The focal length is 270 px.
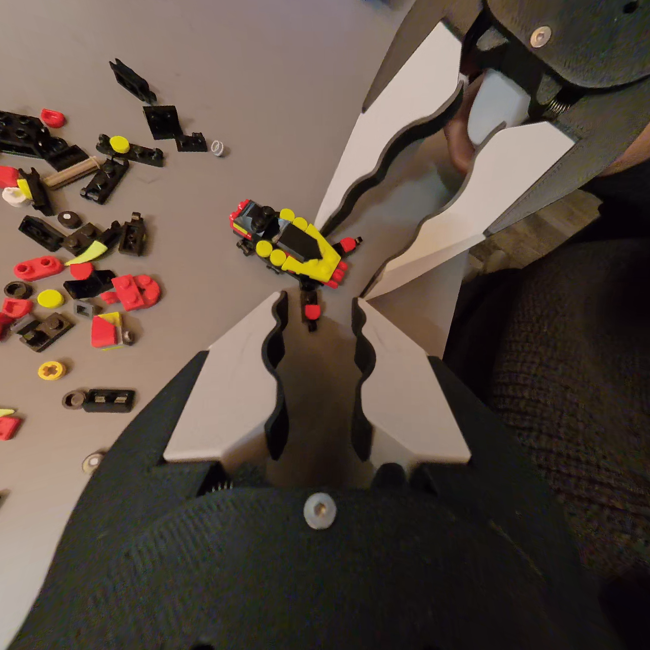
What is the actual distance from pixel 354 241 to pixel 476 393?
114 millimetres

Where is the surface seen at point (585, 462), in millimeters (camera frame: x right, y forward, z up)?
(104, 109, -55)

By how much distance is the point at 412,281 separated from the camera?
7.35 inches

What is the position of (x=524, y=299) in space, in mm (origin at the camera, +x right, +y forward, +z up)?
(120, 164, 15)

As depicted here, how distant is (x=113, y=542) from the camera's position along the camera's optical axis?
0.049m

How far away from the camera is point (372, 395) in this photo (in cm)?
7.9

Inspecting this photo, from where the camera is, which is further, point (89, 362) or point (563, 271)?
point (563, 271)

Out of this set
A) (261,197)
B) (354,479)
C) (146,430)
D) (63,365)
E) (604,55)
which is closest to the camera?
(146,430)

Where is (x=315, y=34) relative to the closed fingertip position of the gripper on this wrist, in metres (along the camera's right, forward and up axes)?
(-0.007, 0.062, 0.214)

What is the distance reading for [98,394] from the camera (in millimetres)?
115

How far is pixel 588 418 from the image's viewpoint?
0.118 metres

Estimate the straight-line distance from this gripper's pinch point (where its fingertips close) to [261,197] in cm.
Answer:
7.5

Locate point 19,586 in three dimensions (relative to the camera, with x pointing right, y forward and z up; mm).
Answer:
(-108, 96, -92)

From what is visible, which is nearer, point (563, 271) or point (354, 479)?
point (354, 479)

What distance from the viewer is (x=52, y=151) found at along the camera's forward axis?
0.435 feet

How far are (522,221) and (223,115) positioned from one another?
1680mm

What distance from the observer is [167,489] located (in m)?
0.057

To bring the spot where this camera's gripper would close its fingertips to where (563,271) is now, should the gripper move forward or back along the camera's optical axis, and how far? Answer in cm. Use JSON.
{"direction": "forward", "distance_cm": 2.1}

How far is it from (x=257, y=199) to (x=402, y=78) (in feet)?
0.304

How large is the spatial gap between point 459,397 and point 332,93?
0.235 metres

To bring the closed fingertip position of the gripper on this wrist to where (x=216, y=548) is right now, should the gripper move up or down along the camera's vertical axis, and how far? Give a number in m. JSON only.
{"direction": "down", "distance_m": 0.052}

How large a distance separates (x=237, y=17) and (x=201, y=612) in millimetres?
304

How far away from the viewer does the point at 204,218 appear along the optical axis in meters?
0.151

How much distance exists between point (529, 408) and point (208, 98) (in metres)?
0.247

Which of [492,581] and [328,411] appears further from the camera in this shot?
[328,411]

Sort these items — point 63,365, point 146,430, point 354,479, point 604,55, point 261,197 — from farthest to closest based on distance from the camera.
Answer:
point 261,197 > point 354,479 > point 63,365 > point 604,55 > point 146,430

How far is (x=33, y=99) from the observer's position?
0.448 ft
